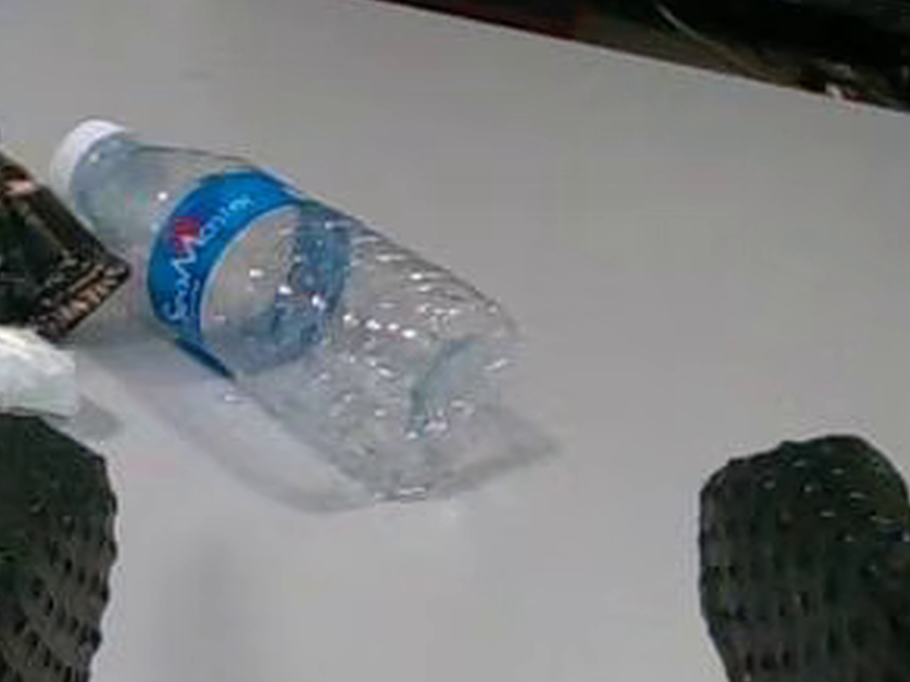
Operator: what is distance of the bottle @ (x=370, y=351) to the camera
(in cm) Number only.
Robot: 30.1
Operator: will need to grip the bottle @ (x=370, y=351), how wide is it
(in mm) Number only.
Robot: 50
